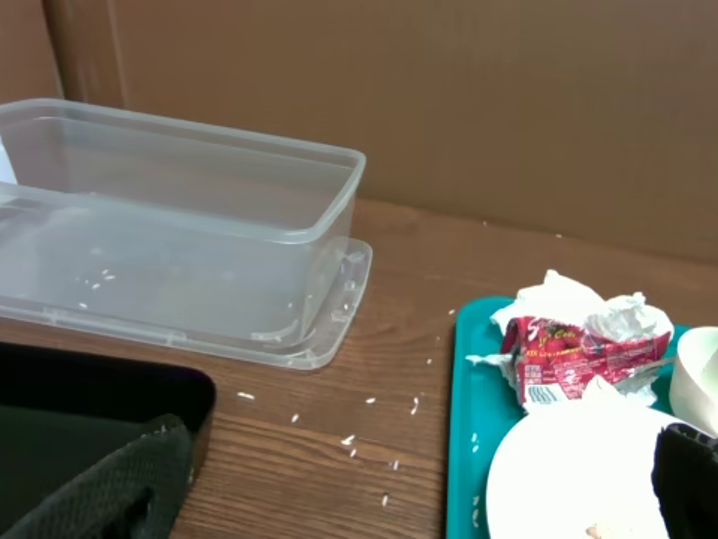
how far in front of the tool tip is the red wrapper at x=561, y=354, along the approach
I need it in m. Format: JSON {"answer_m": 0.206}
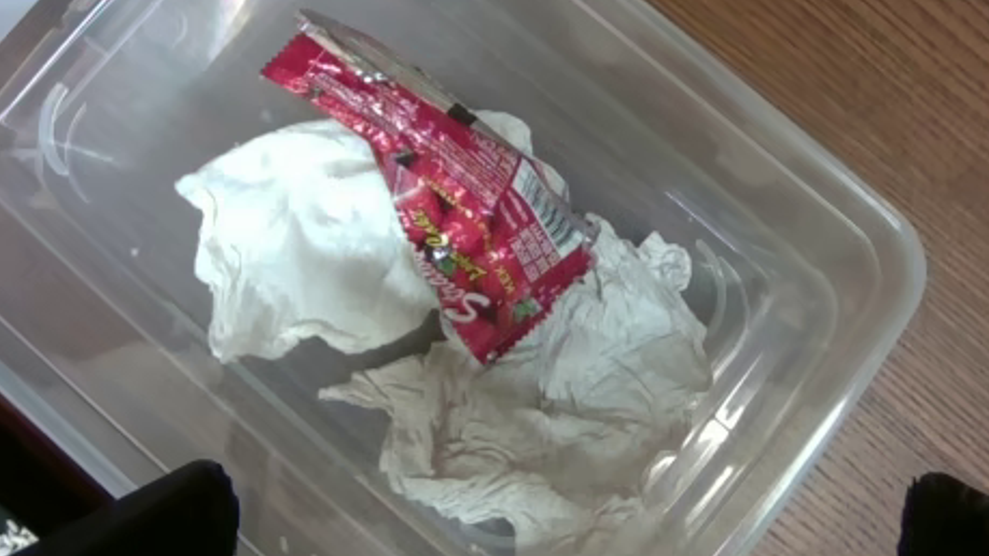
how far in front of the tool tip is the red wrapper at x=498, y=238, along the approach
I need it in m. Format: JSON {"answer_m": 0.154}
